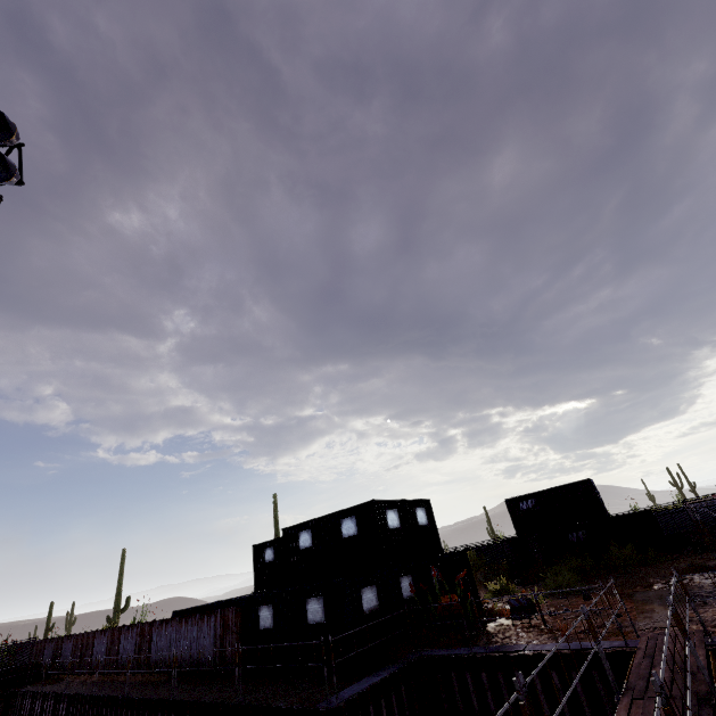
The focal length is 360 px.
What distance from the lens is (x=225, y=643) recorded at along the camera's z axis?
15459 mm

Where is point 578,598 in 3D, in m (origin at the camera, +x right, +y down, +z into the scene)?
(9.46, 10.32, 15.53)

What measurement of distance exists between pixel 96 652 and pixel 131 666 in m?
5.35

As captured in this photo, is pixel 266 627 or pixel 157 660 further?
pixel 157 660

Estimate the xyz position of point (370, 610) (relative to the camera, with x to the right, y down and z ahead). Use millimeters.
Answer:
(448, 9025, 12923)

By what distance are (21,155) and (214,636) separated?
60.8ft

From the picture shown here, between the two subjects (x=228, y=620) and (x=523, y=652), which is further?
(x=228, y=620)

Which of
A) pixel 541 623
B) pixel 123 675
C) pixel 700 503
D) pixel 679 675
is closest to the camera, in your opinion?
pixel 679 675

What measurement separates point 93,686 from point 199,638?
8.02 metres

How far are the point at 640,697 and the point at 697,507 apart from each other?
12883 millimetres

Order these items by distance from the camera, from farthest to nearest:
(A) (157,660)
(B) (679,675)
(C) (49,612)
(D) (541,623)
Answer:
(C) (49,612) > (A) (157,660) > (D) (541,623) > (B) (679,675)

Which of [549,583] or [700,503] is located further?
[549,583]

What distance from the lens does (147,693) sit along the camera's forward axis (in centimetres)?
1495

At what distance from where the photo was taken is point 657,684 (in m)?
3.64

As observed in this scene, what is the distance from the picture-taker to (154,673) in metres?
18.2

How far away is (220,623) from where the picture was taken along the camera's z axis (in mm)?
16009

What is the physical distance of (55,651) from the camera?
88.0 feet

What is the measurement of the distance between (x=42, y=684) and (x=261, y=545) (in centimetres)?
1447

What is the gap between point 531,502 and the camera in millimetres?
26824

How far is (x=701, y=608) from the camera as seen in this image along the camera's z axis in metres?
10.5

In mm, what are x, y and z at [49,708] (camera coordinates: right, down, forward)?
(-16339, 18623, 19248)

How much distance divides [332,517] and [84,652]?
70.9 ft

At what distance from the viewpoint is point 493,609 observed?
621 inches
